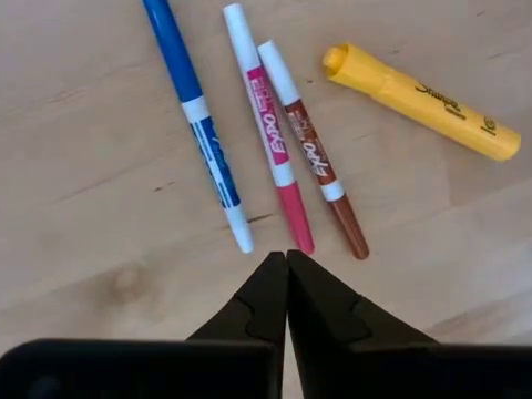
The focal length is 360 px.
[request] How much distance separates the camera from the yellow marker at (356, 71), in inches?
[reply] 6.5
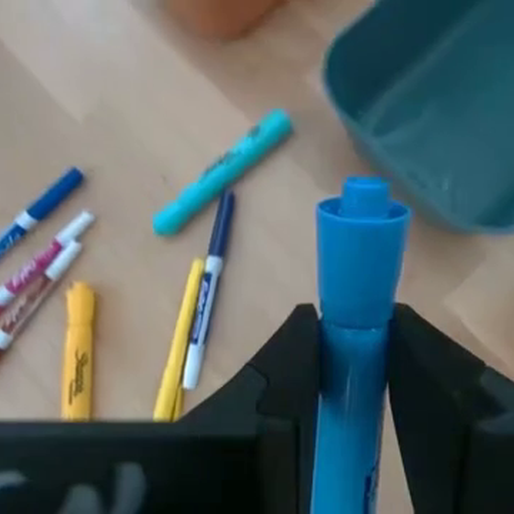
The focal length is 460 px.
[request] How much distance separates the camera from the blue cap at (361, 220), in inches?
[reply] 3.6
